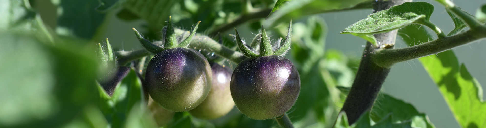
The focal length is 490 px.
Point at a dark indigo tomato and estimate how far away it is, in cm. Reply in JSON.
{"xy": [178, 78], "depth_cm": 22.6}
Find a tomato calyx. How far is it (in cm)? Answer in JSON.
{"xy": [168, 39], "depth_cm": 23.8}
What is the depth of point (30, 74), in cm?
11.2
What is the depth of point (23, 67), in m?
0.11
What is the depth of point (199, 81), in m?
0.23
